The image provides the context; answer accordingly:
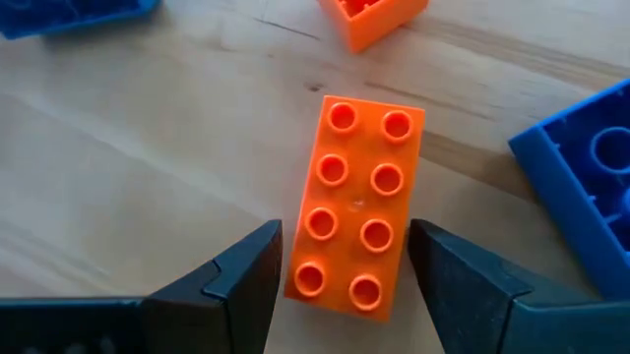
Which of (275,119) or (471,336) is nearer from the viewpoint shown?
(471,336)

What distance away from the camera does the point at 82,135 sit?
0.438 ft

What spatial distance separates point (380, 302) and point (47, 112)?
0.515 ft

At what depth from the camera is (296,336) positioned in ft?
0.365

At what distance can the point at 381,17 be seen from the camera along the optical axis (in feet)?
0.340

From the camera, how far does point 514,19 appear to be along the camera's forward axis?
0.114 metres

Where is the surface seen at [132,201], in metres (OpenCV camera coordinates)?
(-0.075, 0.009, 0.126)

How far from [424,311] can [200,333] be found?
82mm

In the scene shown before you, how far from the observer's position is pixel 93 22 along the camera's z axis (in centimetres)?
12.9

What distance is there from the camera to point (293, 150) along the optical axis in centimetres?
12.0

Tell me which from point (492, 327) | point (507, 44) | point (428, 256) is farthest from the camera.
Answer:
point (507, 44)

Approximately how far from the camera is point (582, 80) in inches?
4.26

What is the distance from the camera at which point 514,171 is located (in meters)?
0.108

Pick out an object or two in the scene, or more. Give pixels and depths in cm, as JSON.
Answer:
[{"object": "blue block", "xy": [581, 198], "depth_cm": 8.1}, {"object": "orange block", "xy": [356, 207], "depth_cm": 9.2}]

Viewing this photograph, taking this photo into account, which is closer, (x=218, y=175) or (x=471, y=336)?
(x=471, y=336)

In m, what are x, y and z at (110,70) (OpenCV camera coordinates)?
(-0.090, -0.046, 0.136)

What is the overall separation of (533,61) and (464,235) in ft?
0.217

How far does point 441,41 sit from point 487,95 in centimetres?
2.6
